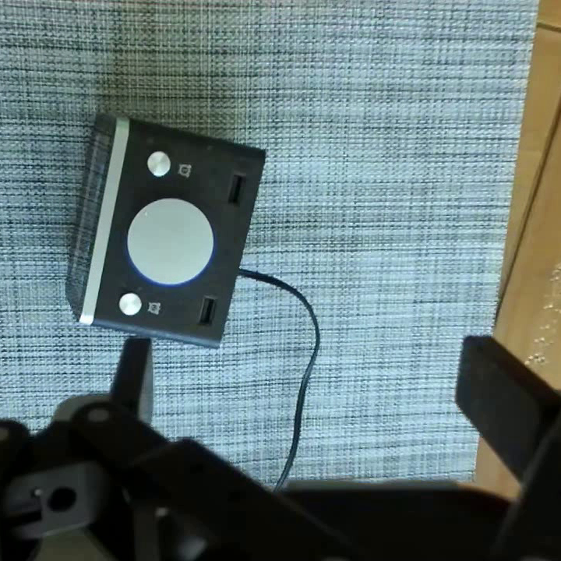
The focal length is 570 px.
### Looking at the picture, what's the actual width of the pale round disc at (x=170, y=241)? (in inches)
1.6

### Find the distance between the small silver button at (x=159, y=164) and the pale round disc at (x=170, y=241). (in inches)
1.4

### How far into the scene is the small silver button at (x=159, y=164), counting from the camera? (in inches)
10.1

